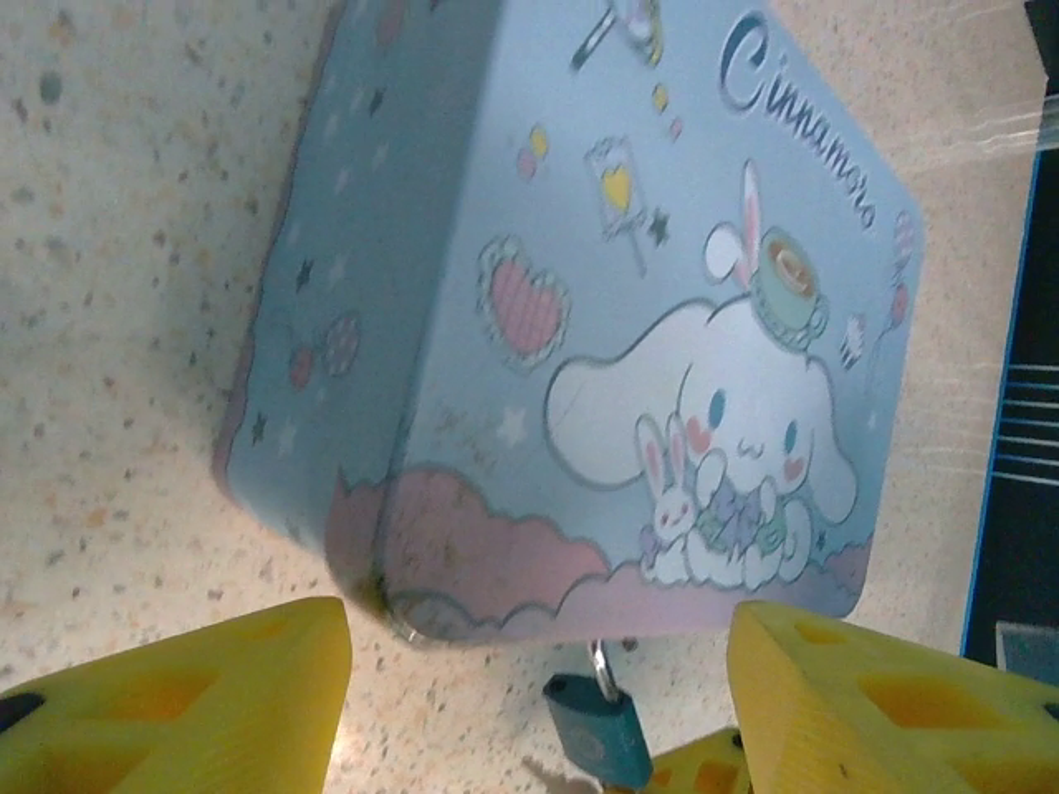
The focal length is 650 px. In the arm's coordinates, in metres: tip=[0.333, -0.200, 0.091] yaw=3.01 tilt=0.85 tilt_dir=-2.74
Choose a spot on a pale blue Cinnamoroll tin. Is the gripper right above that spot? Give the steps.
Pale blue Cinnamoroll tin: pixel (497, 215)
Spot straight below the gripper: (511, 620)
Gap right in the picture ≈ -0.003 m
Gap up in the picture ≈ 0.060 m
Picture right, in the arm's axes = (cos(yaw), sin(yaw)) = (cos(3.01), sin(3.01)) = (-0.991, 0.131)
Picture up, in the arm's axes = (-sin(yaw), cos(yaw)) = (-0.131, -0.991)
Move = gap right * picture right + gap up * picture up = -0.003 * (-0.991, 0.131) + 0.060 * (-0.131, -0.991) = (-0.005, -0.060) m
Target = tip + move = (0.333, -0.200) + (-0.005, -0.060) = (0.328, -0.260) m
Length of the move = sqrt((-0.005)^2 + (-0.060)^2) = 0.060 m
Lined up (within 0.02 m)? 0.060 >= 0.02, so no
